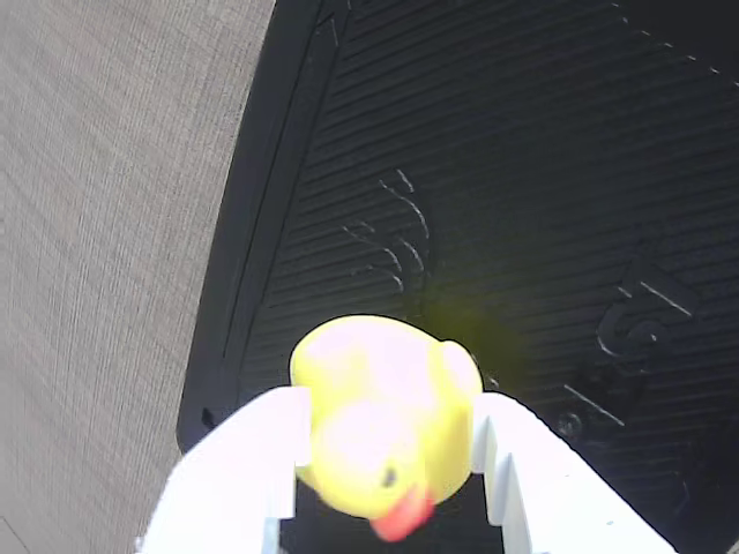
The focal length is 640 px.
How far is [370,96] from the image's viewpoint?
11.3cm

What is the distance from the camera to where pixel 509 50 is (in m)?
0.10

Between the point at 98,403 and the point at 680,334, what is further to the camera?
the point at 98,403

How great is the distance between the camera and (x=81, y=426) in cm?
23.3

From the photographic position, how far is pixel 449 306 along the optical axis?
0.390 feet

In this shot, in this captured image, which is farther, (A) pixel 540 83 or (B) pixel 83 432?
(B) pixel 83 432

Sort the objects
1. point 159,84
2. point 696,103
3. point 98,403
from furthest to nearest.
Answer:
1. point 98,403
2. point 159,84
3. point 696,103

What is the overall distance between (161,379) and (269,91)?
107 millimetres

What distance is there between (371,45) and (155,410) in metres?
0.15

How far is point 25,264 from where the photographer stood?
0.22 metres

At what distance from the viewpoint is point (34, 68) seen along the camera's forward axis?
182mm

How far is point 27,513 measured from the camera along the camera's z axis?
0.34 metres

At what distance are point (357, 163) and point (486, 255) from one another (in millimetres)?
30

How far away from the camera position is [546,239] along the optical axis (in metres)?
0.11

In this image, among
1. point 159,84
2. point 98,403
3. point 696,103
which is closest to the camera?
point 696,103

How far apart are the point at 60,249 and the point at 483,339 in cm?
16.7

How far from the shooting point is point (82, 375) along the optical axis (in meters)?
0.22

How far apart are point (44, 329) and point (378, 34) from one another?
8.04 inches

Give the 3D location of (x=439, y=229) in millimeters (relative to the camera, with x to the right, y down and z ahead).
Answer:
(4, -8, 115)

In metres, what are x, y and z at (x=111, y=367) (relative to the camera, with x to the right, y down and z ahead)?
(-0.109, 0.034, 0.201)

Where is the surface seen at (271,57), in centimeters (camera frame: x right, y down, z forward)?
(-2.9, -4.4, 12.1)

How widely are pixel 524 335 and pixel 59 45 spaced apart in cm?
17.6
